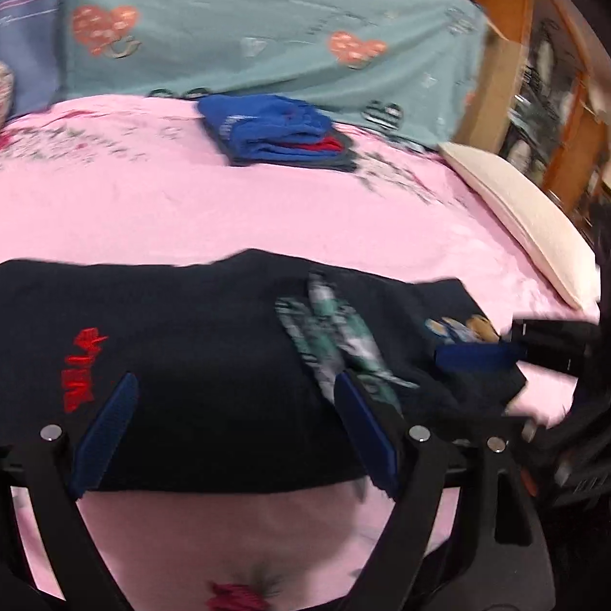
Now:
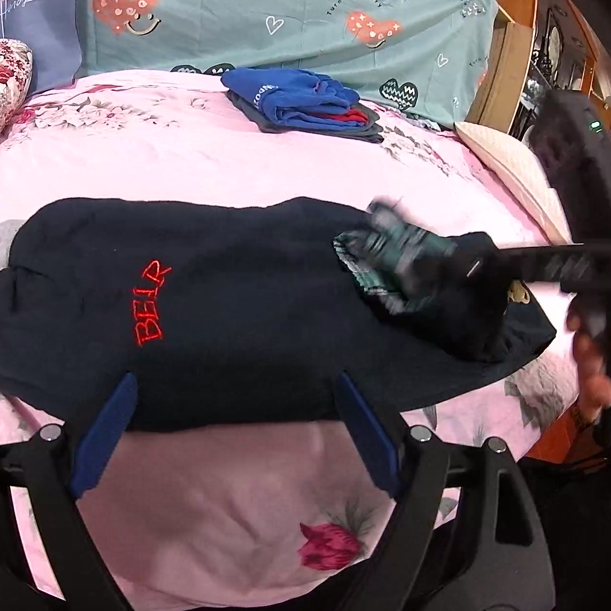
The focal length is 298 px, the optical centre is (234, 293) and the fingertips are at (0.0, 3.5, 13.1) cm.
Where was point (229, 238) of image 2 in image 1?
[167, 303]
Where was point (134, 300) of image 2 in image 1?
[67, 369]
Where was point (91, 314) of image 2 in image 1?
[32, 380]
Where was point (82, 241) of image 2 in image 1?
[28, 306]
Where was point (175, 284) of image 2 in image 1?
[108, 353]
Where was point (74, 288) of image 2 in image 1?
[19, 353]
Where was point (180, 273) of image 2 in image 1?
[115, 341]
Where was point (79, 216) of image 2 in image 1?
[25, 279]
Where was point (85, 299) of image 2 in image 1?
[28, 365]
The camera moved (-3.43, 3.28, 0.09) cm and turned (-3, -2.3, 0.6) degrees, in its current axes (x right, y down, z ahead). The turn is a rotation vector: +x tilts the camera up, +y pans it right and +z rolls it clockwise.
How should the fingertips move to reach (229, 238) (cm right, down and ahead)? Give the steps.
Match in image 1: (167, 303)
Lens distortion: small
Corrected for the turn = (167, 303) rotated by (3, 2.3, -0.6) degrees = (180, 288)
Disparity in y = 288 - 238 = 50 px
Pixels from centre = 288 - 293 = -5 px
Depth = (focal length * move down - pixels from centre * move ahead) / disparity = (298 * 3.28 - (-5) * 0.09) / 50 = (977.44 - (-0.45)) / 50 = 977.89 / 50 = 19.6 cm
Right of the camera = (x - centre x) * depth / focal length = (229 - 234) * 19.6 / 298 = -0.3 cm
Down from the camera = (y - centre y) * depth / focal length = (238 - 293) * 19.6 / 298 = -3.6 cm
Offset = (right, down, depth) - fingertips = (-0.3, -3.6, 19.6) - (0.0, 3.5, 13.1) = (-0.3, -7.1, 6.5) cm
Would the fingertips close on that exact spot? no
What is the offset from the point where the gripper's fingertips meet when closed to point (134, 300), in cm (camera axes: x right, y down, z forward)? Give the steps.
Match in image 1: (67, 369)
Lens distortion: too large to triangulate
Depth by eye ~ 15.3 cm
Right of the camera ~ -5.3 cm
Down from the camera ~ 0.4 cm
Offset = (right, down, depth) - fingertips = (-5.3, 0.4, 15.3) - (0.0, 3.5, 13.1) = (-5.3, -3.1, 2.2) cm
Would the fingertips close on that exact spot? no
